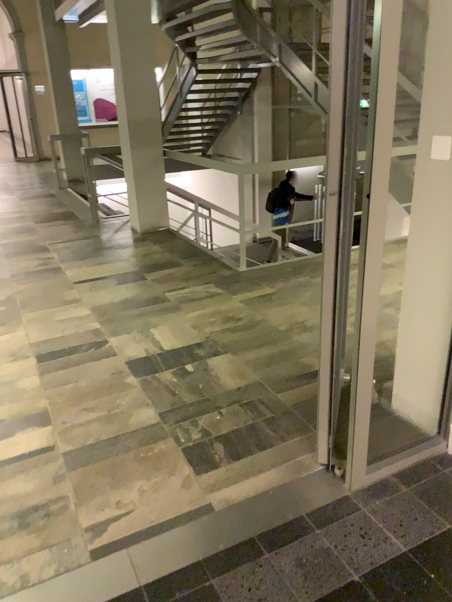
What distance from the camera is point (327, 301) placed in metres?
1.71

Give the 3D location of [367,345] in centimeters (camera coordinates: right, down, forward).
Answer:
(47, 17, 166)

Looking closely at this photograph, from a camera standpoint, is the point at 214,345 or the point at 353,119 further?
the point at 214,345

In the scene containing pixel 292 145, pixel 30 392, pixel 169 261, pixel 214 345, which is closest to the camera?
pixel 30 392

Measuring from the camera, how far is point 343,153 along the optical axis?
1.53 metres

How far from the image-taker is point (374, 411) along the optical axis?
232cm

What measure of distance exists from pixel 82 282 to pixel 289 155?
210 centimetres

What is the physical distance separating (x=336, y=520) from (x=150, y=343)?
5.54ft

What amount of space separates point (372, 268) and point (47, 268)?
3.71 meters

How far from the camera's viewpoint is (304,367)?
2750 mm

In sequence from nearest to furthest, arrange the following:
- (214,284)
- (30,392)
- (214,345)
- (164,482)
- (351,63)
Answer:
(351,63)
(164,482)
(30,392)
(214,345)
(214,284)

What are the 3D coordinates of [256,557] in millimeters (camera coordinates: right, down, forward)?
(103, 855, 1620)

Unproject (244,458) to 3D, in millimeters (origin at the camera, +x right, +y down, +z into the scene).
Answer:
(83, 685, 2078)

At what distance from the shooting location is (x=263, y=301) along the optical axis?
145 inches

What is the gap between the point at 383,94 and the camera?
4.42 feet

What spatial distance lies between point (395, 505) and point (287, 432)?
0.56 metres

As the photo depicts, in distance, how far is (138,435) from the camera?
225 cm

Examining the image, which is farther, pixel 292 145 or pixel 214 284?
pixel 292 145

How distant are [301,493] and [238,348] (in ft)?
4.05

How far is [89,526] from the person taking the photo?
5.80 feet

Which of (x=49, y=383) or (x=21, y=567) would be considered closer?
(x=21, y=567)

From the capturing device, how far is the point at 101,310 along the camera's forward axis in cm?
363

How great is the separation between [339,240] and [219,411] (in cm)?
116
